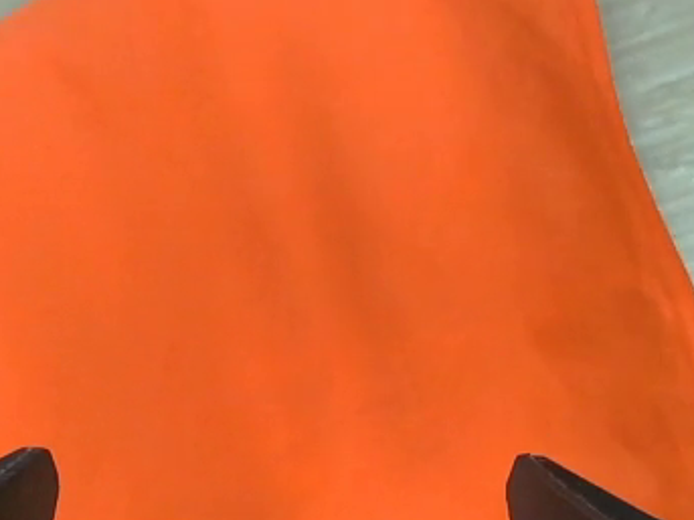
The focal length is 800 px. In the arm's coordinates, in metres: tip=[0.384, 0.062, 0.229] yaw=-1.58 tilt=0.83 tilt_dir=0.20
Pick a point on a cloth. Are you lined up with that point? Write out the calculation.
Cloth: at (249, 292)
Going straight down, the gripper lands at: (387, 382)
Error right in the image ≈ -0.060 m
Error up in the image ≈ 0.038 m
Image right, in the arm's axes = (cos(yaw), sin(yaw)) = (cos(-1.58), sin(-1.58)) = (-0.009, -1.000)
Image up, in the arm's axes = (-sin(yaw), cos(yaw)) = (1.000, -0.009)
Move = error right × image right + error up × image up = -0.060 × (-0.009, -1.000) + 0.038 × (1.000, -0.009) = (0.039, 0.060) m
Target = tip + move = (0.384, 0.062) + (0.039, 0.060) = (0.423, 0.122) m
Length of the move = √(0.039² + 0.060²) = 0.072 m
Lined up (within 0.02 m)? 0.072 ≥ 0.02, so no
